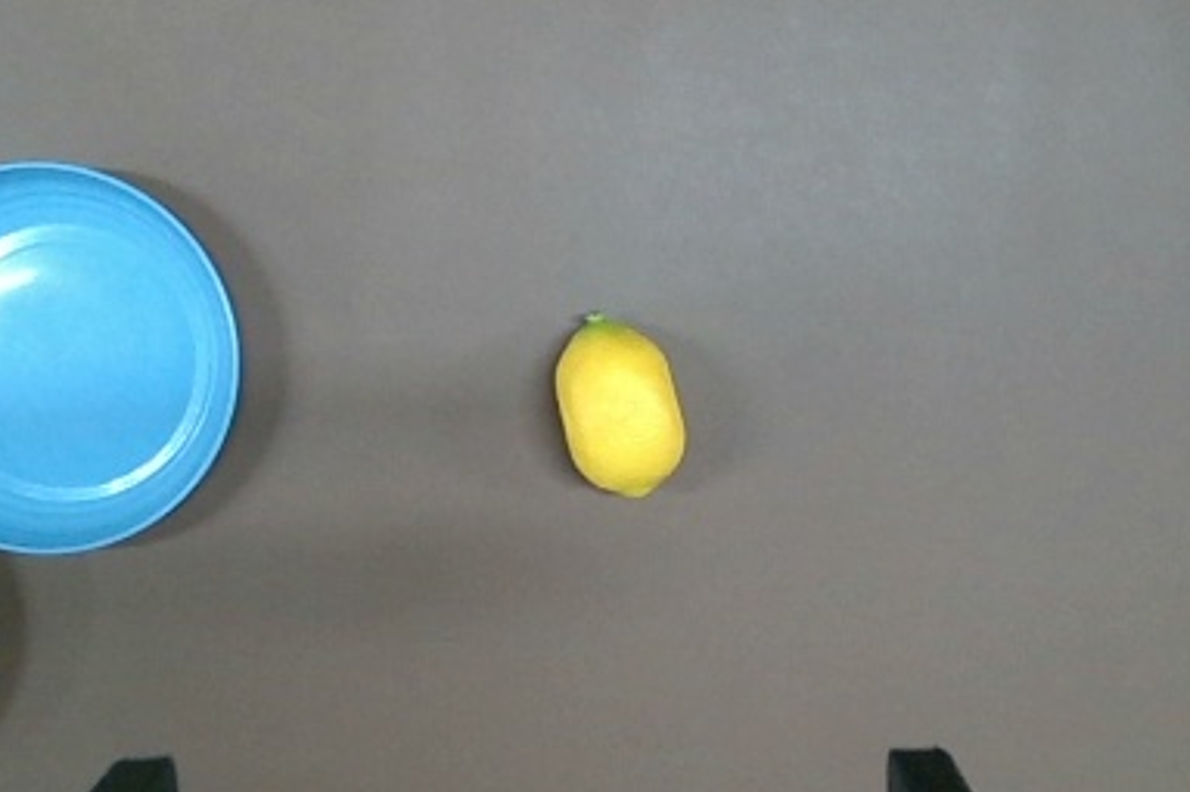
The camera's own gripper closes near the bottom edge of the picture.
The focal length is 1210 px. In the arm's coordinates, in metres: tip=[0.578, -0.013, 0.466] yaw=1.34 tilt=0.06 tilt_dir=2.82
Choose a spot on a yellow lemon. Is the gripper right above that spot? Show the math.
Yellow lemon: pixel (613, 374)
Where the gripper would land: (580, 404)
Gap right in the image: about 0.016 m
Gap up in the image: about 0.014 m
Image right, in the arm's axes = (cos(yaw), sin(yaw)) = (cos(1.34), sin(1.34)) = (0.229, 0.973)
Image up, in the arm's axes = (-sin(yaw), cos(yaw)) = (-0.973, 0.229)
Move = gap right * image right + gap up * image up = 0.016 * (0.229, 0.973) + 0.014 * (-0.973, 0.229) = (-0.010, 0.019) m
Target = tip + move = (0.578, -0.013) + (-0.010, 0.019) = (0.568, 0.006) m
Distance to move = sqrt((-0.010)^2 + 0.019^2) = 0.021 m
Lined up (within 0.02 m)? 0.021 >= 0.02, so no
